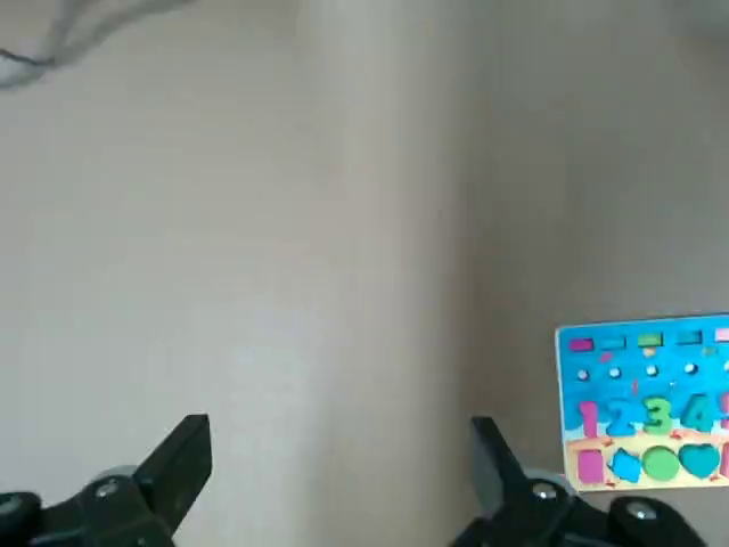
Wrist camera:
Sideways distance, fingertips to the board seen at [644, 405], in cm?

Best guess: 29.6 cm to the right.

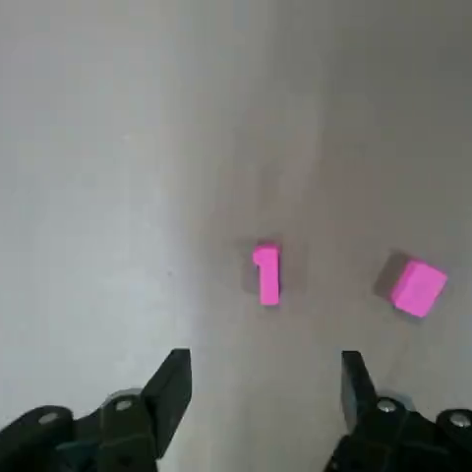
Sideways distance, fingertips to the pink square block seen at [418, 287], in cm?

Best guess: 9.1 cm to the right.

